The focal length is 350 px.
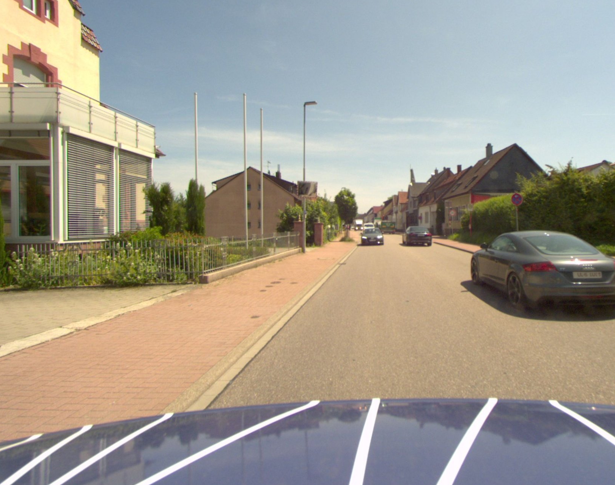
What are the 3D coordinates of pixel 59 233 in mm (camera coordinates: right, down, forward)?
(-6840, -298, 11612)

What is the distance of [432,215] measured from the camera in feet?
158

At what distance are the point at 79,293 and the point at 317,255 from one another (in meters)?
10.6

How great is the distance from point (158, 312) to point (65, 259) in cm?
489

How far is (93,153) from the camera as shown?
13896mm

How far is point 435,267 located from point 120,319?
983 cm

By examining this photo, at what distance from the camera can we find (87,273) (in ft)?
34.6

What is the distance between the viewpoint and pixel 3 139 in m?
11.5

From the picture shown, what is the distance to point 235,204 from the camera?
5365 cm

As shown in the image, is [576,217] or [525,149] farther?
[525,149]

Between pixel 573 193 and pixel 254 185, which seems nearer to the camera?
pixel 573 193

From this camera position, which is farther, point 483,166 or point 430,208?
point 430,208

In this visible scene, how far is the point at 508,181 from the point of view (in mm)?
31135

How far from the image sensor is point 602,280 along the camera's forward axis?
382 centimetres

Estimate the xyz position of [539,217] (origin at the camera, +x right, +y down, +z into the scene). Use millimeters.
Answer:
(11286, -1203, 14793)

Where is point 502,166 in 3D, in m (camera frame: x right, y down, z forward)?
(19.64, -7.56, 31.13)

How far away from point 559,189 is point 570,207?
3.27ft

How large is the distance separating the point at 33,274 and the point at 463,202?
34.2 meters

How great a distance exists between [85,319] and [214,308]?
2.05 metres

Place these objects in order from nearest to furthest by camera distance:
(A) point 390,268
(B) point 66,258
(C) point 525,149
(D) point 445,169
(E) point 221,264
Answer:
(B) point 66,258, (E) point 221,264, (A) point 390,268, (C) point 525,149, (D) point 445,169

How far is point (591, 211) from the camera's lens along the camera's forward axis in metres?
12.9

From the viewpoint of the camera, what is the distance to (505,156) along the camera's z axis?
30.9 m

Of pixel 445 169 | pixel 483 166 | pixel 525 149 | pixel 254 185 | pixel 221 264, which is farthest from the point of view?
pixel 445 169
